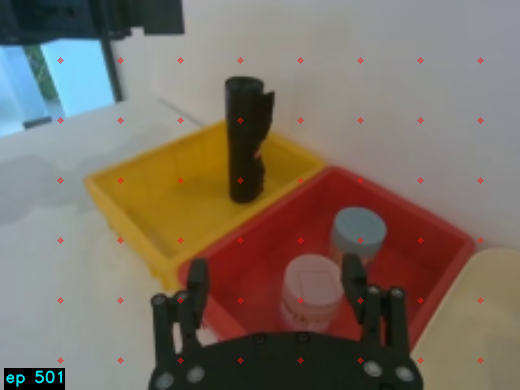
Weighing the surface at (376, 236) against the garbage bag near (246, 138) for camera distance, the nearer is the surface at (376, 236).
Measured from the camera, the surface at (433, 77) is 12.5 inches away.
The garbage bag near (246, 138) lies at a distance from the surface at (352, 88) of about 5.7 inches.
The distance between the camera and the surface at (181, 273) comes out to 11.8 inches.
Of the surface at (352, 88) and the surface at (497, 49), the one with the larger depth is the surface at (352, 88).
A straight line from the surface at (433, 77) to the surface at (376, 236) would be 6.7 inches long.
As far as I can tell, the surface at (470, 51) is 11.3 inches from the camera.
